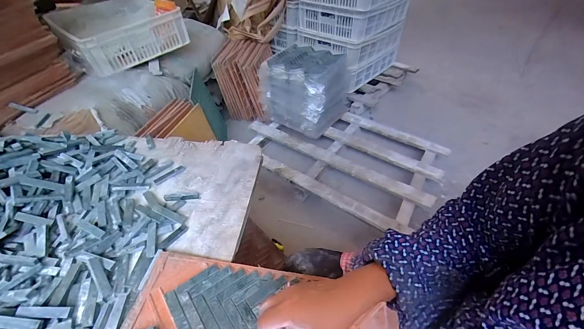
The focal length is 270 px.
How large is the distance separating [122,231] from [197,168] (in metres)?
0.175

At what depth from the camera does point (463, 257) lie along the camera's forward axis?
332 mm

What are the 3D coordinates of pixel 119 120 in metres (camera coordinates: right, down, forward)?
(-0.555, -0.141, 0.877)

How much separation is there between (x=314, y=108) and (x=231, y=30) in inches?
28.35

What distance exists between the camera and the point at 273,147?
4.005ft

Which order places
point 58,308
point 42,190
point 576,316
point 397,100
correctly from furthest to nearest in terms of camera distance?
point 397,100 > point 42,190 > point 58,308 > point 576,316

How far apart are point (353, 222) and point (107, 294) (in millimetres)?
727

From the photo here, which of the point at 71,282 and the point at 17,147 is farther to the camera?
the point at 17,147

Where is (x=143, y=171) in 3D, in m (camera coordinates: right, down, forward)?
(-0.291, 0.014, 0.532)

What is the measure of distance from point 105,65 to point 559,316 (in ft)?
3.967

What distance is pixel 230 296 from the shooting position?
37.7cm

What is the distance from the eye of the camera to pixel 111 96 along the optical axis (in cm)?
89.3

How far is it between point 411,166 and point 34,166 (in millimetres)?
1156

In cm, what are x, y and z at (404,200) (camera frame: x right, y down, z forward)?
(41.5, 13.1, 100.2)

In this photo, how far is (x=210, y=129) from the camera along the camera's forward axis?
3.498 ft

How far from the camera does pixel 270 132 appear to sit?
1290mm

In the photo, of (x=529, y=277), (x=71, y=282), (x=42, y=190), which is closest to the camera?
(x=529, y=277)

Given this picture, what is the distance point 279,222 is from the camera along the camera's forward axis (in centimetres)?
101.3

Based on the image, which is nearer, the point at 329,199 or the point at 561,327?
the point at 561,327

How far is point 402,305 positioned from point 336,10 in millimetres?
1476

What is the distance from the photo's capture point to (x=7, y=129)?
28.75 inches

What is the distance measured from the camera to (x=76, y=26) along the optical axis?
1.141 m

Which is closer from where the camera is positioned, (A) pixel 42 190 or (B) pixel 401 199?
(A) pixel 42 190
